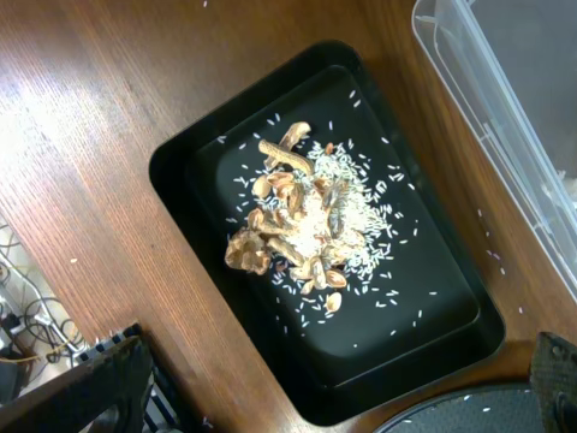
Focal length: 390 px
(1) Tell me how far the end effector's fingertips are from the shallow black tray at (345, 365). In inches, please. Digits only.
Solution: 11.3
